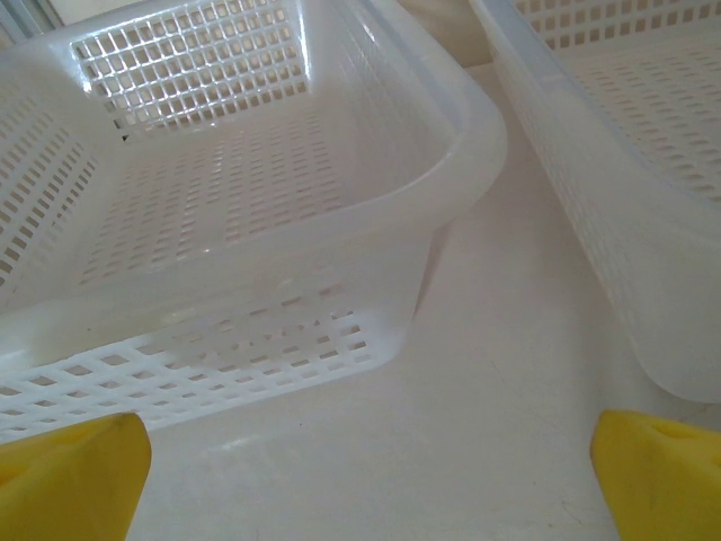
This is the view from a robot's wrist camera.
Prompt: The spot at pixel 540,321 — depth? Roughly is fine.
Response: 18 centimeters

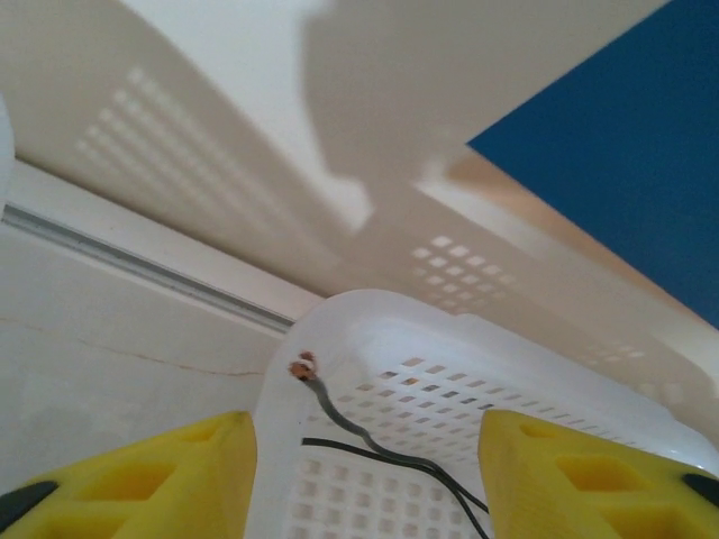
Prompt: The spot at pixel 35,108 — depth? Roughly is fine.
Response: 17 centimeters

